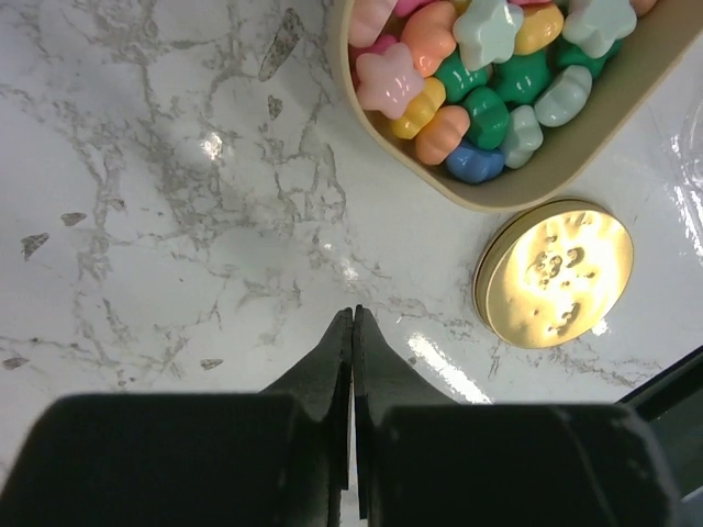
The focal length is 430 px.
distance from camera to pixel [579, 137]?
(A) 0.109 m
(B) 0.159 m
B
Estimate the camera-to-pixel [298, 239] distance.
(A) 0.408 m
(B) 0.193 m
B
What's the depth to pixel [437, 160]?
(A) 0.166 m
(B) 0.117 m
A
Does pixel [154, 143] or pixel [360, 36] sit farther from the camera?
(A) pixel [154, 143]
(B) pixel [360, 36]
A
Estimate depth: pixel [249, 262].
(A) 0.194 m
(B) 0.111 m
A
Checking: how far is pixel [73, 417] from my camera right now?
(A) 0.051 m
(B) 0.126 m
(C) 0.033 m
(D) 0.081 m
C
